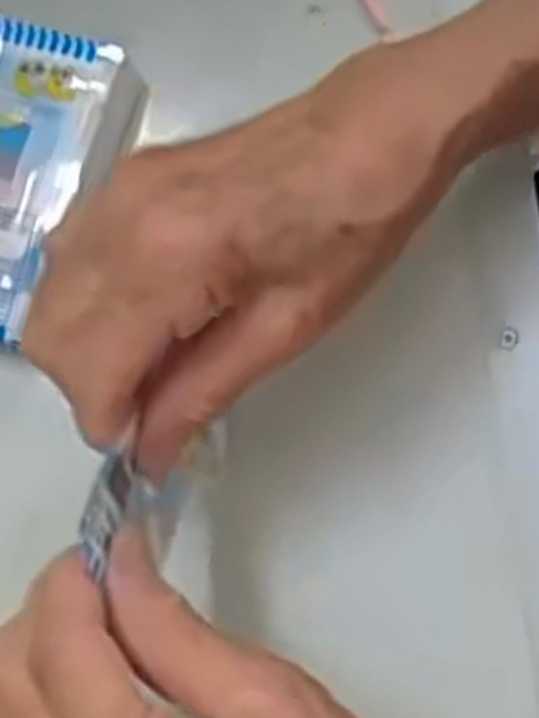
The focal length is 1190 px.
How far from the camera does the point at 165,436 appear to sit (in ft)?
1.056

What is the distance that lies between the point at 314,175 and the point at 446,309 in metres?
0.125

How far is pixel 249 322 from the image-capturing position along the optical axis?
308 mm

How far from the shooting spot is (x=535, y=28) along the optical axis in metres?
0.327

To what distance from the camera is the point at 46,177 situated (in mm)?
396

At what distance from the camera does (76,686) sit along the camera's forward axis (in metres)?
0.266

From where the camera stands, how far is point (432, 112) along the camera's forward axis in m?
0.308

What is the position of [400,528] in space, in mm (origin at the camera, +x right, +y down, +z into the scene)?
(44, 57, 404)

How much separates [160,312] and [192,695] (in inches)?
3.56

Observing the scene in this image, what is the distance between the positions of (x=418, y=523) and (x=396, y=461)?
0.073 feet

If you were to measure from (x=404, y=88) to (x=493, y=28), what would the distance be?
38 mm

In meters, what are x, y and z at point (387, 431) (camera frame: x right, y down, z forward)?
(0.041, 0.025, 0.408)

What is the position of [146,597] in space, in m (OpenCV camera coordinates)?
(-0.029, 0.057, 0.291)

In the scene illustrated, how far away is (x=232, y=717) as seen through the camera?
27.5cm

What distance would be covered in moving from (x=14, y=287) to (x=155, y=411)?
0.096 meters

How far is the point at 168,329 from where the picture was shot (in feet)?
0.959

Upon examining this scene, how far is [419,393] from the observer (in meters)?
0.407
